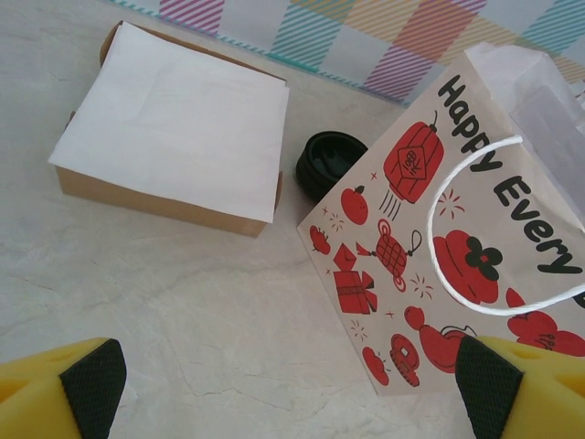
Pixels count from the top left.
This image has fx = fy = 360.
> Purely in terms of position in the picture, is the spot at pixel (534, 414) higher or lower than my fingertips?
lower
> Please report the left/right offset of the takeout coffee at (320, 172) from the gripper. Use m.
0.039 m to the right
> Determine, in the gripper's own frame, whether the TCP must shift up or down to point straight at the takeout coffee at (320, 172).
down
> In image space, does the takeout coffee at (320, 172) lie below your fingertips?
no
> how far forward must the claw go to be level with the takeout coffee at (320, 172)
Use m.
0.334 m
